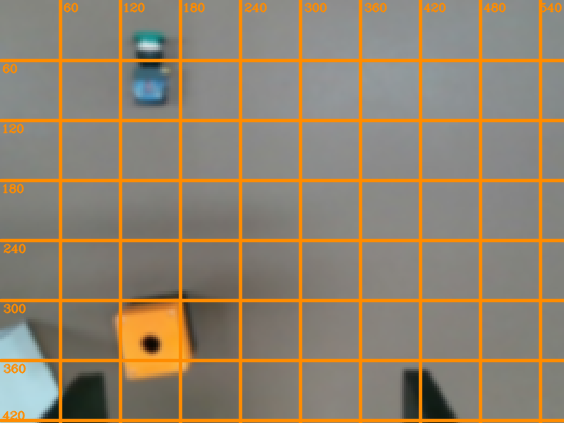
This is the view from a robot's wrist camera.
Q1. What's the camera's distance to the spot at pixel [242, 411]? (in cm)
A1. 67

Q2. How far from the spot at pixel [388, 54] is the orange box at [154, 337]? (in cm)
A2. 43

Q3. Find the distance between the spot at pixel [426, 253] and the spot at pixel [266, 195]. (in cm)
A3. 21

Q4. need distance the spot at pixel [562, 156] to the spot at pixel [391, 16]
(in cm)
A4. 27

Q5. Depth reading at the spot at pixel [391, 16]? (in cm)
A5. 58

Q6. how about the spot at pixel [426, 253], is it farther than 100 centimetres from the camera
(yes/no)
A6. no

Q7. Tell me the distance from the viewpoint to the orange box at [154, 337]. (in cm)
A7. 60

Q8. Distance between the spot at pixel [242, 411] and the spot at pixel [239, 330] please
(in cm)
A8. 11

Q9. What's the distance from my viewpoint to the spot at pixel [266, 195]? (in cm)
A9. 62

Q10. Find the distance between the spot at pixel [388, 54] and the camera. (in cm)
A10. 59

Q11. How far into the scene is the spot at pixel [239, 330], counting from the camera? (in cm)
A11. 65

